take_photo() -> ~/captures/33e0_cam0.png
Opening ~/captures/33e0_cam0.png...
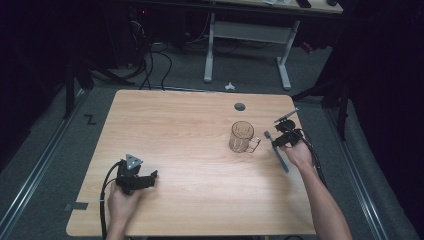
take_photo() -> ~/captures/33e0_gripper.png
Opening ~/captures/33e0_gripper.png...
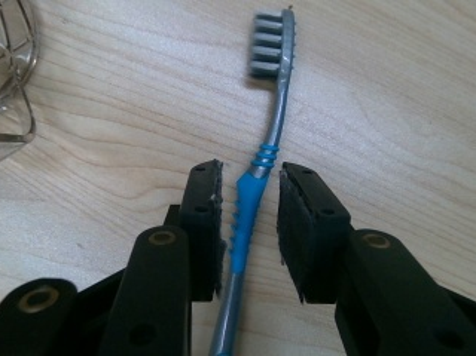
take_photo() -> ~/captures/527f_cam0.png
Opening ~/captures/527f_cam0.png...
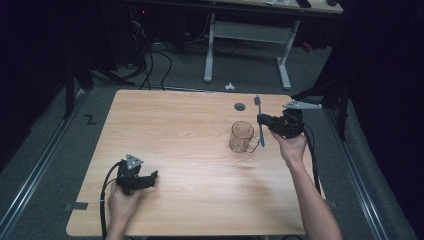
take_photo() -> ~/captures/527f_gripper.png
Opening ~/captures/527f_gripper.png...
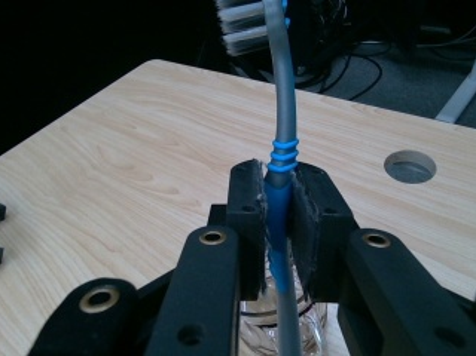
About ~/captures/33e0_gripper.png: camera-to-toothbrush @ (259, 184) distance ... 4.7 inches
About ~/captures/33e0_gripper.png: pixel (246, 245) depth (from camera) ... 4.7 inches
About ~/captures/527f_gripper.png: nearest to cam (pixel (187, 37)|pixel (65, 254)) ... pixel (65, 254)
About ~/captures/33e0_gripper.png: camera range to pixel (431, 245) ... 5.5 inches
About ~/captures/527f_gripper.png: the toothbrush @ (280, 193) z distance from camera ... 3.8 inches
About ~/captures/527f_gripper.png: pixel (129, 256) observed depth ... 13.1 inches
